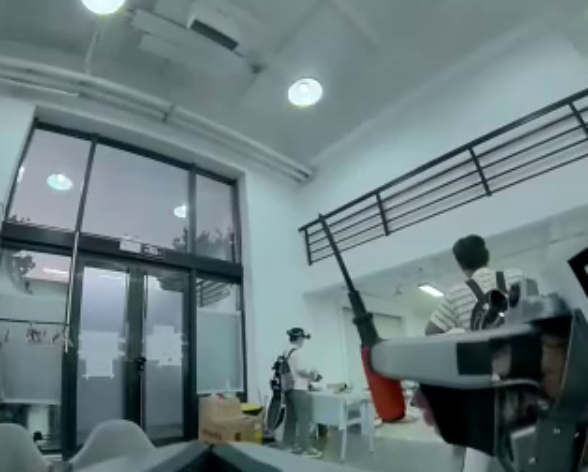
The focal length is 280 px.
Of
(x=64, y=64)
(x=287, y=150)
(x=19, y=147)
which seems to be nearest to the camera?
(x=19, y=147)

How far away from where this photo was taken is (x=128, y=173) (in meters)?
3.909

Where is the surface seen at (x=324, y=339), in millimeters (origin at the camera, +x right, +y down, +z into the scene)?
(672, 2004, 5439)

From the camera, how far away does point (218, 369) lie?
149.83 inches

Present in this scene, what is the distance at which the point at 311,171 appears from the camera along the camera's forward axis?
620.2 centimetres

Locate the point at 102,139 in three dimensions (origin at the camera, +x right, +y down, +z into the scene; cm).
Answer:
(-281.5, -165.9, 375.6)

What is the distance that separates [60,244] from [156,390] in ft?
7.523

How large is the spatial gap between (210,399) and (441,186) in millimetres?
4416

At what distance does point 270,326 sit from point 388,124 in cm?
413.5

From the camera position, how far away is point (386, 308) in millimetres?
7490

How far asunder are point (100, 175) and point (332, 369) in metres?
5.409

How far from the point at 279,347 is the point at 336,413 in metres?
1.724

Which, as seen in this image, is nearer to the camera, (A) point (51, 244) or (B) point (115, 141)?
(A) point (51, 244)

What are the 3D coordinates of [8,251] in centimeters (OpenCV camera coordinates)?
(-321.1, -1.5, 222.6)

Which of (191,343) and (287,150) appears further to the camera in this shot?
(287,150)

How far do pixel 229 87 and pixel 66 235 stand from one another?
12.461 feet

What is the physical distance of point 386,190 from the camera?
192.54 inches

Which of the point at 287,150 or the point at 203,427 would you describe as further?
the point at 287,150

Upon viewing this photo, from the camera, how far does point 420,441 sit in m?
3.366

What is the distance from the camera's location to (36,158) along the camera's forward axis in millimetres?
2889

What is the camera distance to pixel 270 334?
442.2cm

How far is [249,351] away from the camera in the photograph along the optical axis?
4186 mm

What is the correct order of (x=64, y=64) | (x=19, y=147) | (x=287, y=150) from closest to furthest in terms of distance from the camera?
(x=19, y=147) → (x=64, y=64) → (x=287, y=150)
